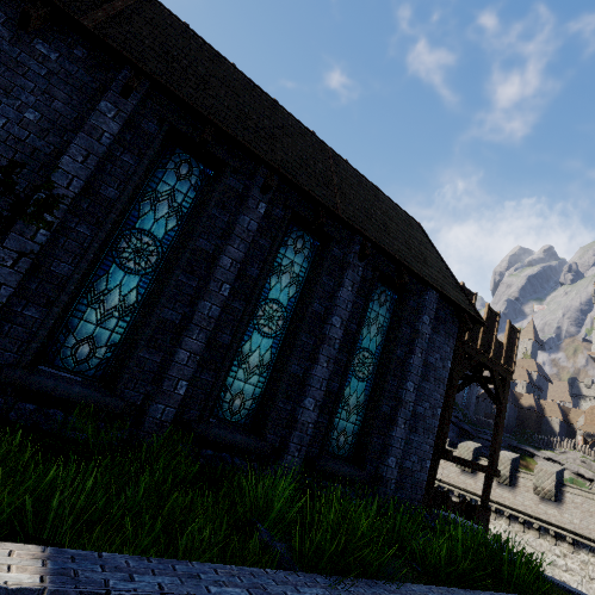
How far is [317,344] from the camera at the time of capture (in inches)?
353

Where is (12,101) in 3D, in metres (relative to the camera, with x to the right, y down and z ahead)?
(-4.55, -3.15, 6.21)

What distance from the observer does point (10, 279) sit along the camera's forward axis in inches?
227

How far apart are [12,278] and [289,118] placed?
26.0 ft

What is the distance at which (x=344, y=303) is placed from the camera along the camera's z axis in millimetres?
9160

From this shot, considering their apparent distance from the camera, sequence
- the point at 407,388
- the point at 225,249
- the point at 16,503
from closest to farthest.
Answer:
1. the point at 16,503
2. the point at 225,249
3. the point at 407,388

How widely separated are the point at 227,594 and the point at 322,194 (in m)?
7.81

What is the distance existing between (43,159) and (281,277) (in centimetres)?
487

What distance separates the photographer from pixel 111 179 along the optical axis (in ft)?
22.2

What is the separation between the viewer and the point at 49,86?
649 cm

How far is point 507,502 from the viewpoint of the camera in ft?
89.3

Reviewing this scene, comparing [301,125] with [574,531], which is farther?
[574,531]

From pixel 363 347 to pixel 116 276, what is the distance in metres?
6.07

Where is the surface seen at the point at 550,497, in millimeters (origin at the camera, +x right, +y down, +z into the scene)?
(16692, 13134, 25012)

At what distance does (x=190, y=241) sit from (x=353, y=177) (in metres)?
6.38

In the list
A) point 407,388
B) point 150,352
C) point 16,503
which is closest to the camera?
point 16,503

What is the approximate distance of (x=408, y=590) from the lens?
4.50m

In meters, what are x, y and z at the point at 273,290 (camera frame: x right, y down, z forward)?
(-0.52, -0.18, 8.66)

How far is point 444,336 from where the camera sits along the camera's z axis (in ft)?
39.0

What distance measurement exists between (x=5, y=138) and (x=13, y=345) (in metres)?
3.24

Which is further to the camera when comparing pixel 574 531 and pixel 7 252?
pixel 574 531

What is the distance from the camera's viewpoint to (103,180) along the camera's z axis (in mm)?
6682

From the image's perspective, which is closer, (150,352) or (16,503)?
(16,503)
